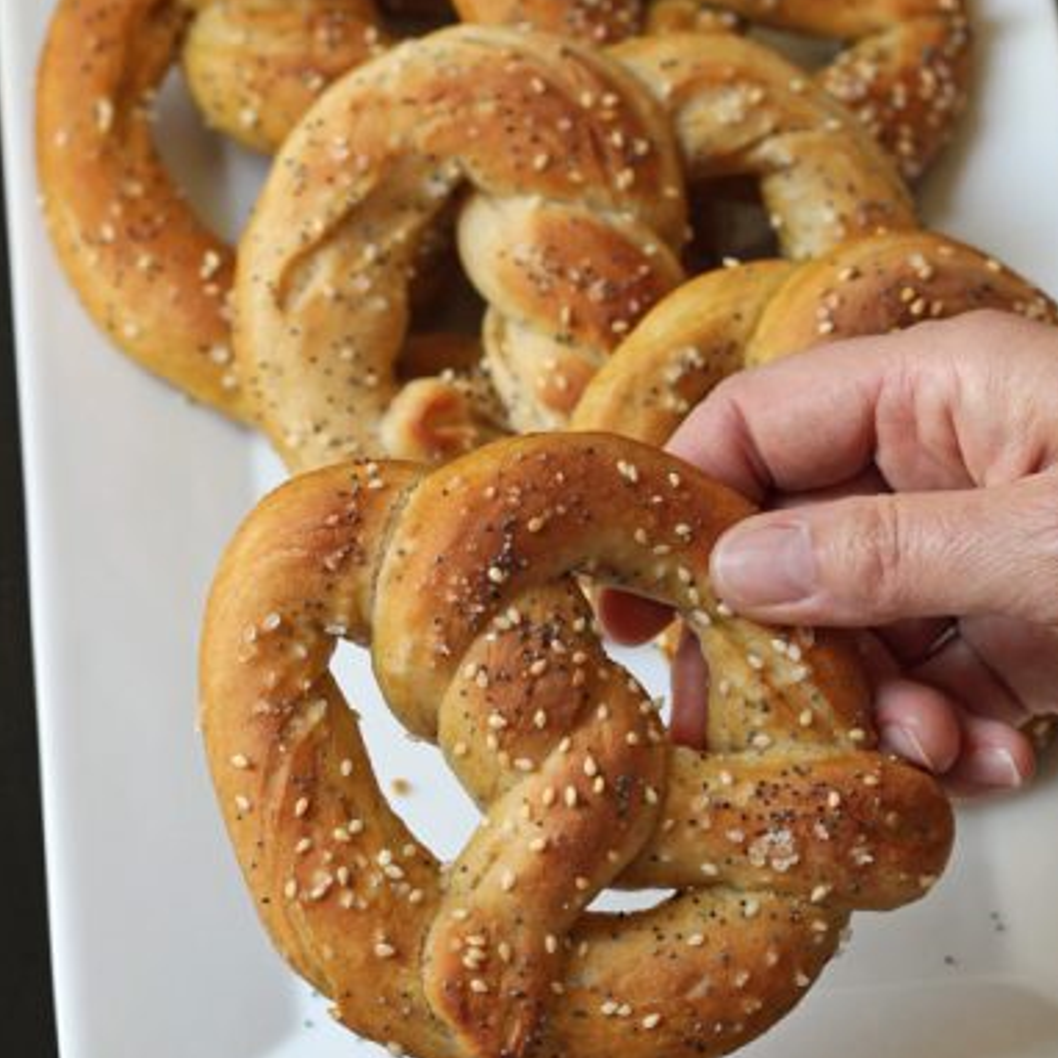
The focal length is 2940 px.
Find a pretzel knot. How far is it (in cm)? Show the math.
Pixel: (541, 768)
Opposite edges: (225, 558), (823, 956)
Apparent size = √((823 - 225)² + (956 - 558)²) = 718 px
Actual size ≈ 11.3 cm
Distance = focal length · actual size / apparent size = 2940 · 11.3 / 718 = 46.3 cm
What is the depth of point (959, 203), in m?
0.596
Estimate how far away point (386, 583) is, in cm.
46.2
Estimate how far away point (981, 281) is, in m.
0.532
